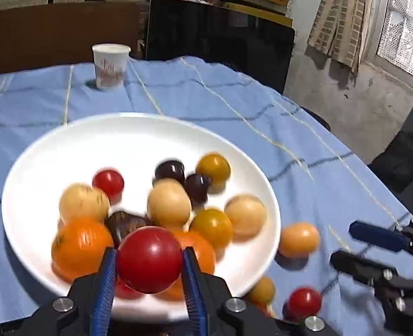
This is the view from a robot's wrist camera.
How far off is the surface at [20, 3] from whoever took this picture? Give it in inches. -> 33.6
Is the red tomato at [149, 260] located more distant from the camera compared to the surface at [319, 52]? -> No.
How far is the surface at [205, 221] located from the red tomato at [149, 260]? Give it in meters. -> 0.106
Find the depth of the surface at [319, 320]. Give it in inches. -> 2.8
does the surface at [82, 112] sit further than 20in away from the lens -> No.
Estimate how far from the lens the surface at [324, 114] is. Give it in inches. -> 62.8
